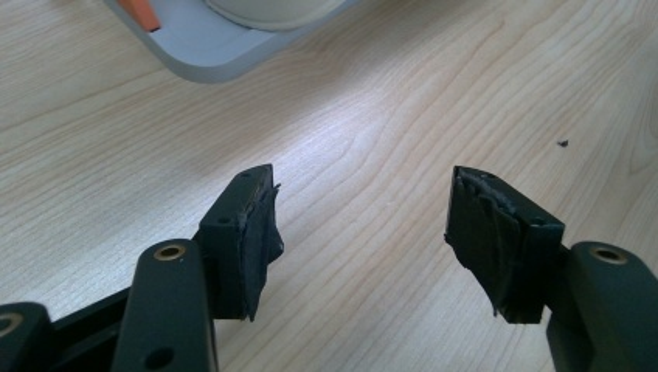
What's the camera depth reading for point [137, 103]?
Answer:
It's roughly 14.8 cm from the lens.
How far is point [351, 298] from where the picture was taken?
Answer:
Depth: 14.3 cm.
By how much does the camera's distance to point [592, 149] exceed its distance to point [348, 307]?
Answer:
7.2 cm, approximately.
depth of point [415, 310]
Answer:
I'd estimate 14.8 cm.
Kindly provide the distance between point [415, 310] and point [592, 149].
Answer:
Approximately 16.5 cm.
